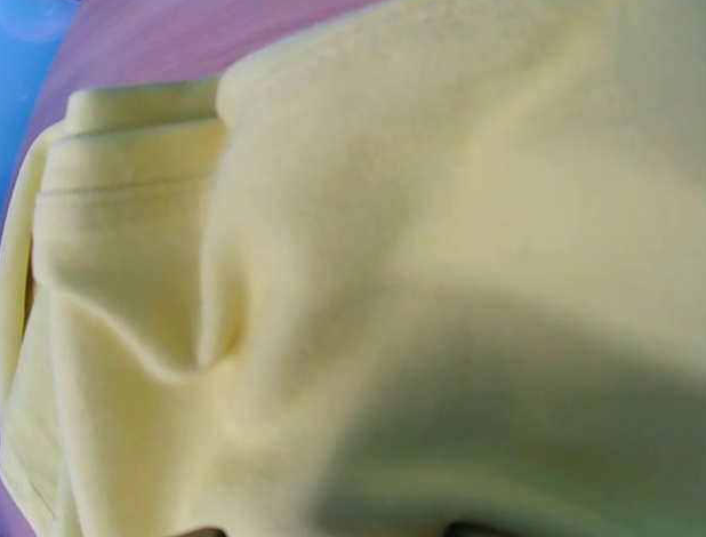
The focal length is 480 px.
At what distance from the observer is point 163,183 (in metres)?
0.148

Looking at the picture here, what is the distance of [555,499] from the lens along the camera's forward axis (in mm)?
79

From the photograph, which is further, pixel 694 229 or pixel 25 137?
pixel 25 137

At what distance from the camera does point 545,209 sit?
0.312 feet

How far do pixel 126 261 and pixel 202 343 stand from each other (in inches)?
1.51

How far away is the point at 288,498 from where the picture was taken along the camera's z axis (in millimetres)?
108

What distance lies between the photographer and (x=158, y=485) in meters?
0.136

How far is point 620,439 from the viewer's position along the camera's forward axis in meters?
0.076

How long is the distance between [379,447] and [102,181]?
0.393ft

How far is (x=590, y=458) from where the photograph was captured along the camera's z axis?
0.257 ft

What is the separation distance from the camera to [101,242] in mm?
140

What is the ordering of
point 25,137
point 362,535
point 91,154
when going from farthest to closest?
point 25,137, point 91,154, point 362,535

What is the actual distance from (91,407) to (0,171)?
61.1 cm

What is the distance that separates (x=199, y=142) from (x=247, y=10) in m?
0.088

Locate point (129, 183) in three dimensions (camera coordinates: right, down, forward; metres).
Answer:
(-0.073, -0.029, 0.144)

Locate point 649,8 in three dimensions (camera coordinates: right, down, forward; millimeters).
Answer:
(75, -68, 88)

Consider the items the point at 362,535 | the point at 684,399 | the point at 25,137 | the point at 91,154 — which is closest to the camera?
the point at 684,399

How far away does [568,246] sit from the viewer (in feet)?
0.299

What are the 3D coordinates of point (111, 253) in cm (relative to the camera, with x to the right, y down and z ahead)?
(-7.8, -0.6, 14.1)

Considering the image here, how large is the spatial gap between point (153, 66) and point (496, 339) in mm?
248

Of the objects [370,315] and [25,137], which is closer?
[370,315]

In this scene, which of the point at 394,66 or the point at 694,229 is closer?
the point at 694,229
